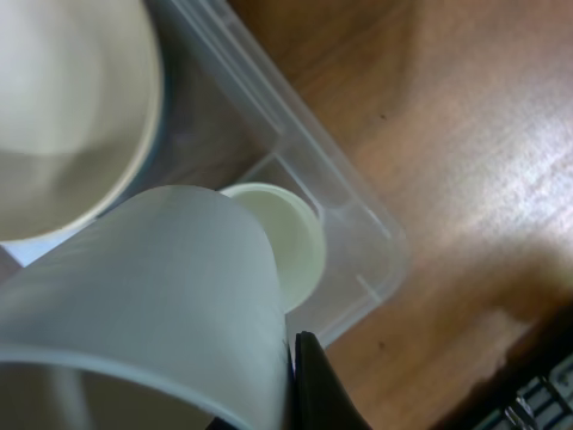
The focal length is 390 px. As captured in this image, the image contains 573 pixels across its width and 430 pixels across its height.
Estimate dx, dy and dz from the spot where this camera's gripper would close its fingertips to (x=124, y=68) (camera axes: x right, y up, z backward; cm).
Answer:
(-10.7, 13.1, -16.2)

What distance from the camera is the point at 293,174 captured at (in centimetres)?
32.4

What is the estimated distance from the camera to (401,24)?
31.3cm

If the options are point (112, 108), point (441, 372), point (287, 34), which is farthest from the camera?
point (441, 372)

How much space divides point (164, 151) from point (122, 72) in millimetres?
69

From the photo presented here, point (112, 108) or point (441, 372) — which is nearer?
point (112, 108)

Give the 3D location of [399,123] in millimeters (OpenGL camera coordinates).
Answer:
(95, 77, -324)

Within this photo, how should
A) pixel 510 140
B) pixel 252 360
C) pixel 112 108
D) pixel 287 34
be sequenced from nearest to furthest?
pixel 252 360, pixel 112 108, pixel 287 34, pixel 510 140

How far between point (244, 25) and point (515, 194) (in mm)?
273

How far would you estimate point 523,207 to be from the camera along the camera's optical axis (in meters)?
0.343

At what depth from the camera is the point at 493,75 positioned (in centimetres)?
32.4

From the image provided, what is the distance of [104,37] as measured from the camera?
0.261m

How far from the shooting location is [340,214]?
1.087 ft

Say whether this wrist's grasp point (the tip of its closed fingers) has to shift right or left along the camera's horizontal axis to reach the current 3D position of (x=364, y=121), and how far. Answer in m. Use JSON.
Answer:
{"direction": "right", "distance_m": 0.065}

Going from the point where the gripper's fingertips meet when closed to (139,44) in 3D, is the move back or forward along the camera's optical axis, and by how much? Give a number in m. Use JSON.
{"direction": "forward", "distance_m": 0.138}

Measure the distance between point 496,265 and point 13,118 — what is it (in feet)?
1.346

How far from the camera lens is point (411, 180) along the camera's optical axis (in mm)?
332

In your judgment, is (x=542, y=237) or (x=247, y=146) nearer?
(x=247, y=146)

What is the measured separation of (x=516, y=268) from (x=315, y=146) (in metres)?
0.216

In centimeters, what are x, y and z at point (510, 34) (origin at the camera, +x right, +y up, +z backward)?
(18.8, 15.2, -32.0)

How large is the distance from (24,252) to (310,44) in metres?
0.286

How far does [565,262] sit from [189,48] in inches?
15.00

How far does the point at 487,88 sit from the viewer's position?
1.068ft

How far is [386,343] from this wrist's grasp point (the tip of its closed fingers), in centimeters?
28.3

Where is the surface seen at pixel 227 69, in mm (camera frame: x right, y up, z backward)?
(-47, 115, -308)

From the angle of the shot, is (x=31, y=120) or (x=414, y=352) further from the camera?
(x=414, y=352)

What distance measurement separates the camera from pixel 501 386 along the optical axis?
36.3 cm
